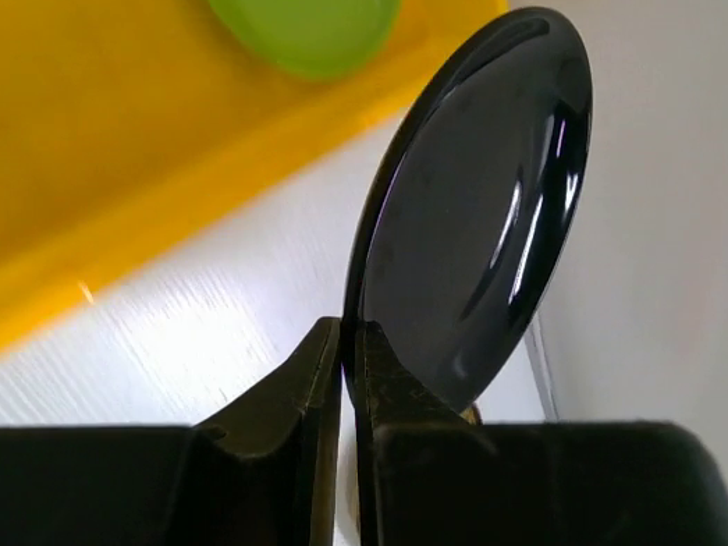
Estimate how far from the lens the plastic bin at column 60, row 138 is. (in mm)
253 mm
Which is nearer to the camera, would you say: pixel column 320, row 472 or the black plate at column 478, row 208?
pixel column 320, row 472
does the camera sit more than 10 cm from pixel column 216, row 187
yes
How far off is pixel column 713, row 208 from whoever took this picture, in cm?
36.3 cm
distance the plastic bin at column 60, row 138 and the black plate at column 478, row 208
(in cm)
20.1 cm
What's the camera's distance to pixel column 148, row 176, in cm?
27.9 cm
